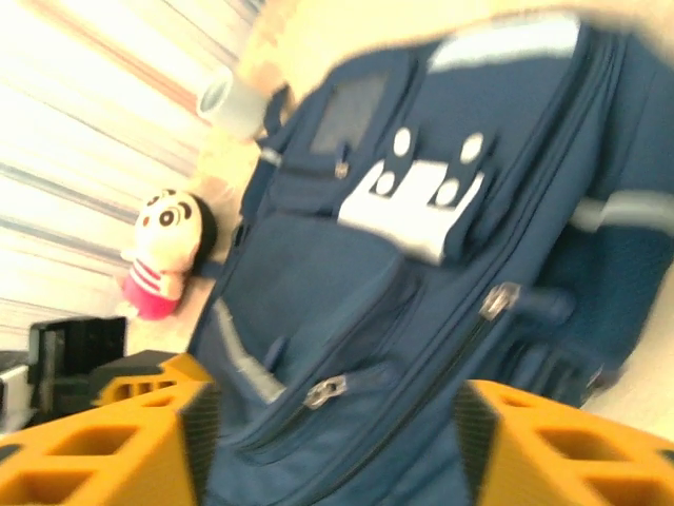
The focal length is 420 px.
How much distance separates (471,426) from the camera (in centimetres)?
8.6

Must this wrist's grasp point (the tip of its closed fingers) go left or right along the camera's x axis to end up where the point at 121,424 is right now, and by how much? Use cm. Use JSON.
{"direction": "left", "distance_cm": 3.8}

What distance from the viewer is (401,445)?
20.7 cm

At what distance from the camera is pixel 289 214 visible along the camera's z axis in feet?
1.22

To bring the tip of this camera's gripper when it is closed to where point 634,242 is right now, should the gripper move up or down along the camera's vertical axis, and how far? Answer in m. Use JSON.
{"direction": "up", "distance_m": 0.037}

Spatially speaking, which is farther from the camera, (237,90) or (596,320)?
(237,90)

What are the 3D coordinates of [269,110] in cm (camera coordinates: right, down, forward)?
(-9.2, -19.7, 58.1)

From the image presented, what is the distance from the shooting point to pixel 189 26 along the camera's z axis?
685 mm

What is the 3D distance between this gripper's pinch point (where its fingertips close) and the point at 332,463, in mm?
135

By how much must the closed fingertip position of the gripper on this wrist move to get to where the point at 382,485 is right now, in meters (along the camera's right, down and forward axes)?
(0.024, 0.086, 0.116)

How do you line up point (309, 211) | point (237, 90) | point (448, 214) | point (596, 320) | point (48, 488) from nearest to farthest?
point (48, 488) < point (596, 320) < point (448, 214) < point (309, 211) < point (237, 90)

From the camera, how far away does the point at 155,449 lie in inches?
2.59

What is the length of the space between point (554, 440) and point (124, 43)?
2.453ft

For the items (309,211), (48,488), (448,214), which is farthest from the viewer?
(309,211)

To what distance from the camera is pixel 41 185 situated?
59.5cm

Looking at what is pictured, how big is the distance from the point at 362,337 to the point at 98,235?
0.59 meters

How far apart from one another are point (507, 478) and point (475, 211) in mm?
189

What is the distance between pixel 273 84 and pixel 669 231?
21.37 inches

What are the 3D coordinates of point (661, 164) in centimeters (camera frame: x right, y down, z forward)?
(15.9, -4.1, 19.9)

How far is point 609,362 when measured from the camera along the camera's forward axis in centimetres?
19.7

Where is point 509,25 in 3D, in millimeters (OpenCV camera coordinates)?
(122, -156, 286)

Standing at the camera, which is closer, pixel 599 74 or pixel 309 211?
pixel 599 74

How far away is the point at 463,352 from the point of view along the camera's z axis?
0.698ft

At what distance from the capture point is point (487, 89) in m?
0.28

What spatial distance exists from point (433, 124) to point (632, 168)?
0.421ft

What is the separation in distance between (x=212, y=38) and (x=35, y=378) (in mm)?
652
